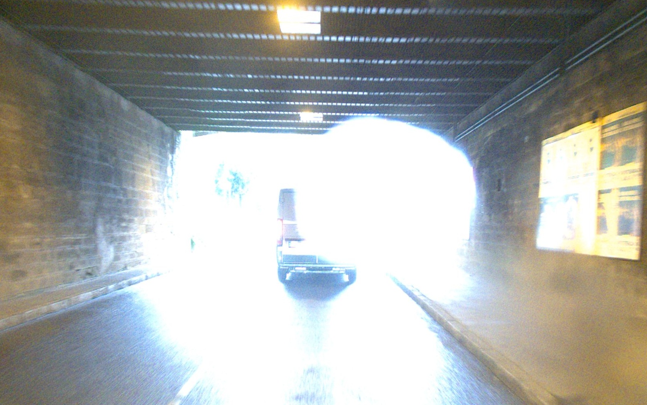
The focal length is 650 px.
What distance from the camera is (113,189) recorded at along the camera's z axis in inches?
600

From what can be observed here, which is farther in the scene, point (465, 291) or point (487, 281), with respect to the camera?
point (487, 281)

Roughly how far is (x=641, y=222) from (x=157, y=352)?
5847mm

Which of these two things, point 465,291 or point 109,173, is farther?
point 109,173

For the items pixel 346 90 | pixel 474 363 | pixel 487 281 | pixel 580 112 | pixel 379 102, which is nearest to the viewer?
pixel 474 363

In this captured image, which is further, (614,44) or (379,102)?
(379,102)

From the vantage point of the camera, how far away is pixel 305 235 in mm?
15283

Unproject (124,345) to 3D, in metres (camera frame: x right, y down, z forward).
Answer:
(-2.37, 1.63, 7.80)

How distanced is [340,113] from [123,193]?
631cm

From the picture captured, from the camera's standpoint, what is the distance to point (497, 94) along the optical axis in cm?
1504

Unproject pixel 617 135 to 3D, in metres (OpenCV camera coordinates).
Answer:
(3.82, -0.84, 8.40)

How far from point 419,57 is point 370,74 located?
5.69 feet

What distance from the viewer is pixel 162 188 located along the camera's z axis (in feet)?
64.9

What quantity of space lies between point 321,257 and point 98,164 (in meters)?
5.33

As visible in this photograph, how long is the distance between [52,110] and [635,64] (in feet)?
31.4

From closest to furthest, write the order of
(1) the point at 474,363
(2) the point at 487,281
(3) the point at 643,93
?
(1) the point at 474,363 → (3) the point at 643,93 → (2) the point at 487,281

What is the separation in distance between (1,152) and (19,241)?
140cm

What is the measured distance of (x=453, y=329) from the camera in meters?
9.07

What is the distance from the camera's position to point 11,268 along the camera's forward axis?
10137 mm

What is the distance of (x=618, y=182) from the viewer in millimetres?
8322

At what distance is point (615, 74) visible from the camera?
8658 mm

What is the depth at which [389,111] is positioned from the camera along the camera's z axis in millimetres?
18470

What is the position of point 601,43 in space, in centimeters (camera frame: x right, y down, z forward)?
(389, -212, 910)
